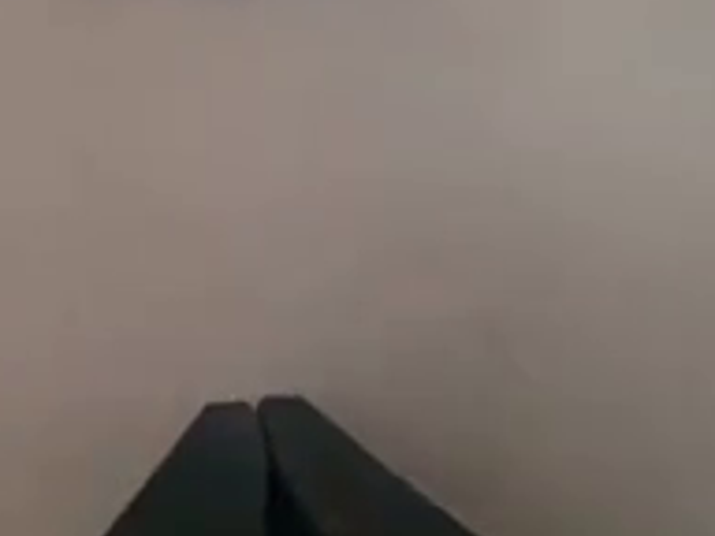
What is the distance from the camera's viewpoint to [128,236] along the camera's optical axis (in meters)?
0.10

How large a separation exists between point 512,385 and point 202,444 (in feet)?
0.08

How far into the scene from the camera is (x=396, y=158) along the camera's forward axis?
0.10m

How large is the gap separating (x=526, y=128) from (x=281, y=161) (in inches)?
0.76

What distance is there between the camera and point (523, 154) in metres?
0.10

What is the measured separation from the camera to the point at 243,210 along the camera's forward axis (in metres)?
0.10

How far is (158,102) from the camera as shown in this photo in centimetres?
10.0

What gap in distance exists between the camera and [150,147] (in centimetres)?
10.0

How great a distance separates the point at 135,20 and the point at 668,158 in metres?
0.04

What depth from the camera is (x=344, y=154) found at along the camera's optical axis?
0.322 ft

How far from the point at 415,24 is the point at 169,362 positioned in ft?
0.11

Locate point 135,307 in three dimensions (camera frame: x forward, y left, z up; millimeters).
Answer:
(100, 19, -3)

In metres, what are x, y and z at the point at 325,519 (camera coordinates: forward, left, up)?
(0.083, 0.002, -0.017)

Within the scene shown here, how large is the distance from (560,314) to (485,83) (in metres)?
0.02

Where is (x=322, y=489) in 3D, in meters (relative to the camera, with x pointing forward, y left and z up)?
(0.087, 0.003, -0.016)

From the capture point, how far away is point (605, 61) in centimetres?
9.5

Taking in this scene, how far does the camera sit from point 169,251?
0.328 ft
